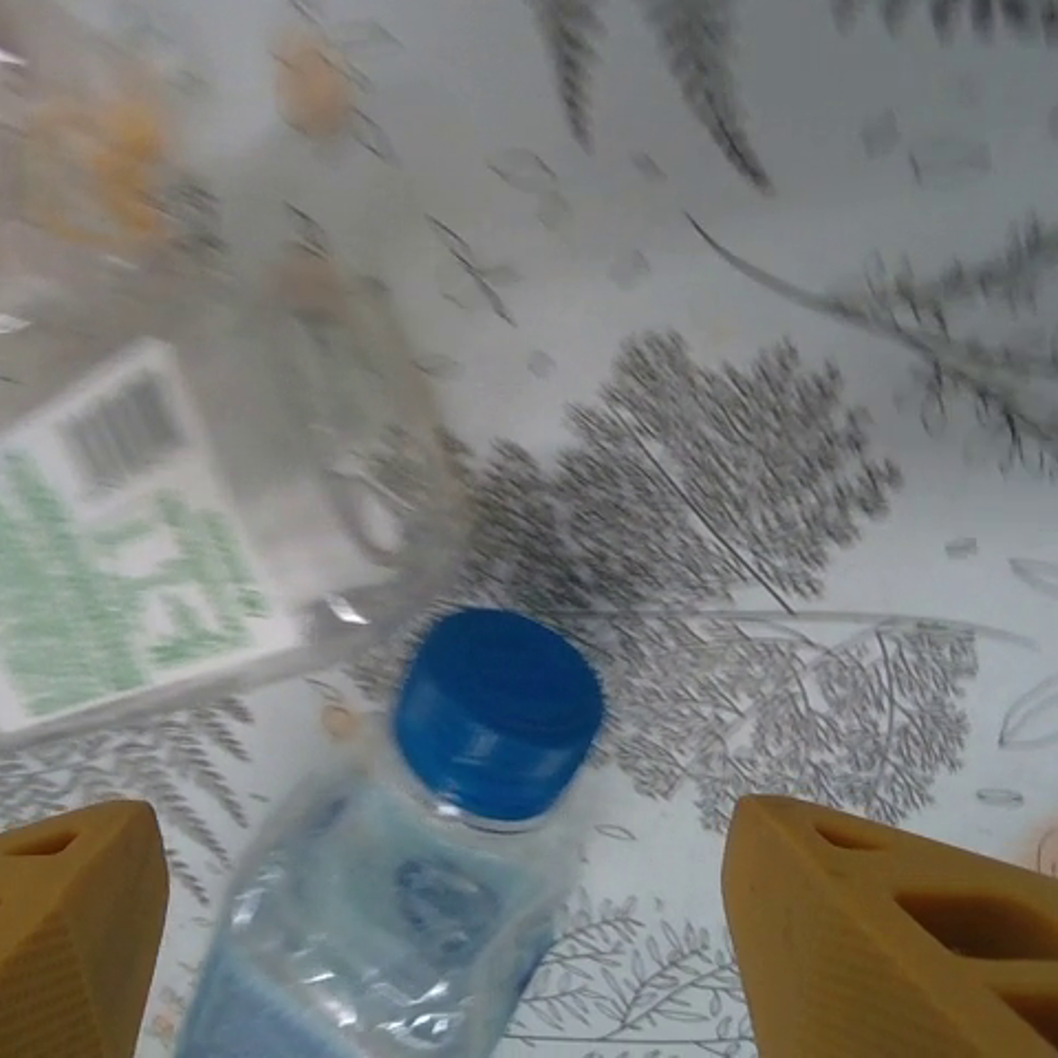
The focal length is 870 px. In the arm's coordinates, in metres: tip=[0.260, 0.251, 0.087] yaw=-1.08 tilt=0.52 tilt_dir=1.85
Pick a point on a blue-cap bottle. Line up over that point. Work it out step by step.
Blue-cap bottle: at (472, 772)
Going straight down, the gripper lands at: (643, 596)
Offset right in the picture ≈ -0.012 m
Offset up in the picture ≈ -0.014 m
Picture right, in the arm's axes = (cos(yaw), sin(yaw)) = (cos(-1.08), sin(-1.08)) = (0.471, -0.882)
Picture up, in the arm's axes = (-sin(yaw), cos(yaw)) = (0.882, 0.471)
Move = offset right · picture right + offset up · picture up = -0.012 · (0.471, -0.882) + (-0.014) · (0.882, 0.471) = (-0.018, 0.004) m
Goal = tip + move = (0.260, 0.251) + (-0.018, 0.004) = (0.242, 0.255) m
Length of the move = √((-0.018)² + 0.004²) = 0.018 m
Lined up before moving (within 0.02 m)? 0.018 < 0.02, so yes
